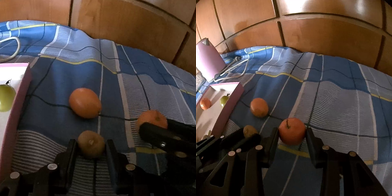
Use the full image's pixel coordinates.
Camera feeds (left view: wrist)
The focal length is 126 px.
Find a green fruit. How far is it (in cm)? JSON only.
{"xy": [3, 97], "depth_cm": 11.5}
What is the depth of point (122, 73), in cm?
23.1
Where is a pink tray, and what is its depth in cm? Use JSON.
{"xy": [14, 119], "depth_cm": 11.1}
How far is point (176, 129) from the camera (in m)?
0.12
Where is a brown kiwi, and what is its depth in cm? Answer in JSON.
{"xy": [91, 147], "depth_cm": 11.2}
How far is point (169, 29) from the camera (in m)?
0.29
